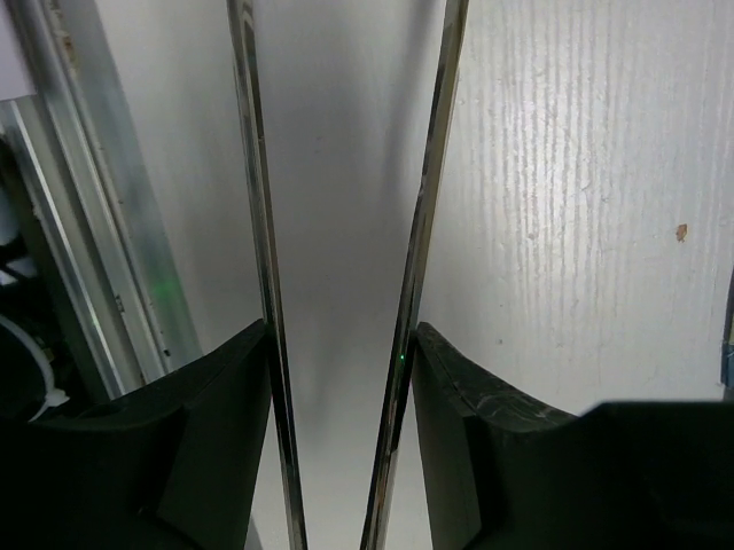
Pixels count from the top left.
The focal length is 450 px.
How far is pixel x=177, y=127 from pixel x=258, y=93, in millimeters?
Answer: 37
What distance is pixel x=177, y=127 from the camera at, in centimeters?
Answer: 17.9
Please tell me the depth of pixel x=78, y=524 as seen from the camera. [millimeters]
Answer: 53
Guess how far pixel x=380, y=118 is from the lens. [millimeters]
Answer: 168
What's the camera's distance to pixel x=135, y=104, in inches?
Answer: 7.0
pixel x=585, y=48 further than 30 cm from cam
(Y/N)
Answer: N
